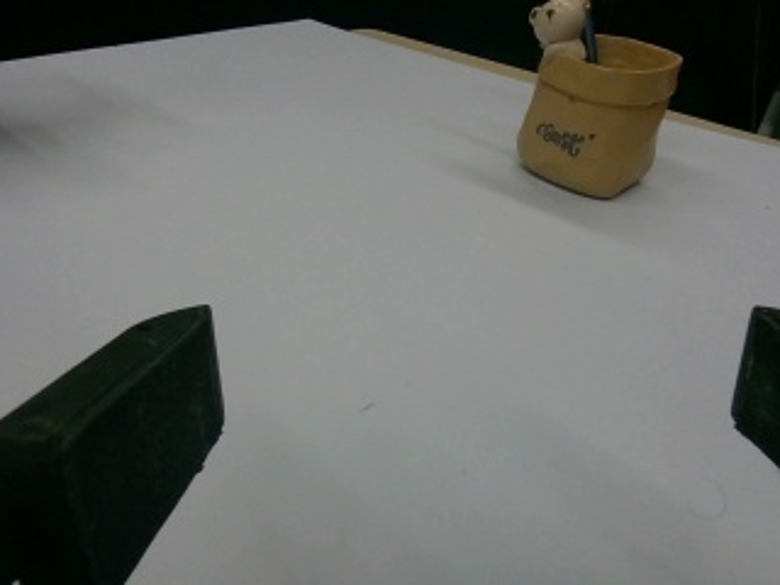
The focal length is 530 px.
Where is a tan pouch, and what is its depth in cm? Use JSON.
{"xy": [588, 137], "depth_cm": 30.1}
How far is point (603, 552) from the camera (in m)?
0.15
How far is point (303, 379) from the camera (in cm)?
20.1
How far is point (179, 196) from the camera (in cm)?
30.6
